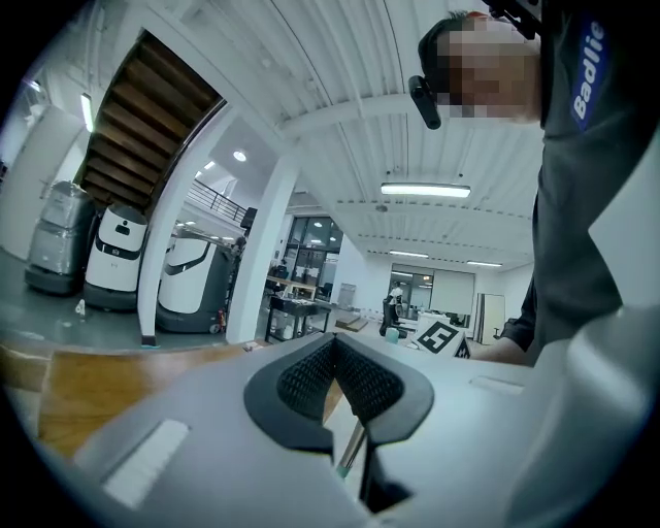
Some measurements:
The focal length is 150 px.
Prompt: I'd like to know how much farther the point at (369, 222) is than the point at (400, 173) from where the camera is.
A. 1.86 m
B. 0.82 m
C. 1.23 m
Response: A.

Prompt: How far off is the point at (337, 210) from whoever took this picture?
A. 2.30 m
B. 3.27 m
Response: B.

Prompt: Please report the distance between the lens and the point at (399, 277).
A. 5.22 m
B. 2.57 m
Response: A.

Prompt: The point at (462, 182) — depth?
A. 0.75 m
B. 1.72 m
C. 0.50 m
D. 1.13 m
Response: B.

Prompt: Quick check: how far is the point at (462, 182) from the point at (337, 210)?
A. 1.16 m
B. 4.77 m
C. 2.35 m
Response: C.

